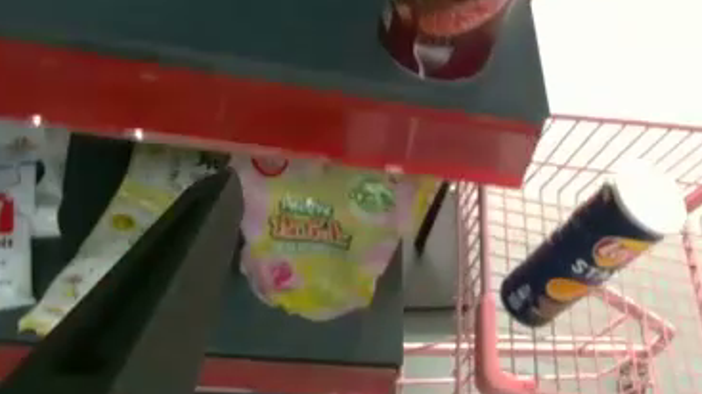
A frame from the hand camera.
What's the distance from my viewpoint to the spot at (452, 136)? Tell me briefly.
Estimated at 34.2 cm.

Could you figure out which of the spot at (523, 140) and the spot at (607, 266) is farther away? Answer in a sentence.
The spot at (607, 266) is the more distant one.

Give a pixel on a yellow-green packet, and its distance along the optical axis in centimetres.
(316, 232), 61.5 cm

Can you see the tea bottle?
nope

